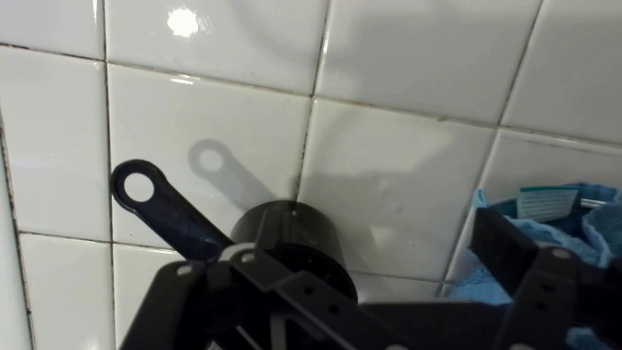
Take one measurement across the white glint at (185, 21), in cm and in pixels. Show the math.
Real span ~ 1.5 cm
Edges: (168, 26), (196, 19)
Span in pixels = sqrt((196 - 168)**2 + (26 - 19)**2) = 29 px
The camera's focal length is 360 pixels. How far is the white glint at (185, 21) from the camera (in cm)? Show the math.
Distance = focal length * real span / span in pixels = 360 * 1.5 / 29 = 18.6 cm
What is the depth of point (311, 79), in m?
0.20
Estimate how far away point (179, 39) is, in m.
0.18
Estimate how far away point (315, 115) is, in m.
0.20
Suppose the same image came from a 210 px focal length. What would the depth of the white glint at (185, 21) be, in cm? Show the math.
Distance = focal length * real span / span in pixels = 210 * 1.5 / 29 = 10.9 cm
